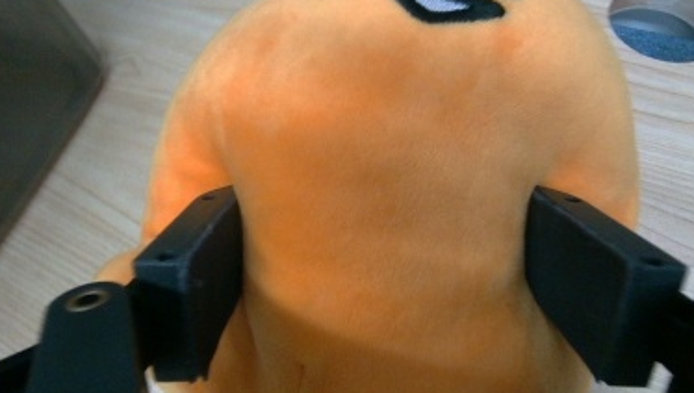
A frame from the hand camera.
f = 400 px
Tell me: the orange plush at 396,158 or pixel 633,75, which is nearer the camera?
The orange plush at 396,158
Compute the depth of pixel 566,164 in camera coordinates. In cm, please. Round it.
9cm
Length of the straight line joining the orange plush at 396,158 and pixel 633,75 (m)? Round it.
0.15m
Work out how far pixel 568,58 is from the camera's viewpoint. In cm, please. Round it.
9cm
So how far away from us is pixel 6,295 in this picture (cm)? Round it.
17cm
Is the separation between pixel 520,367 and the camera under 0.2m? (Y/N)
Y
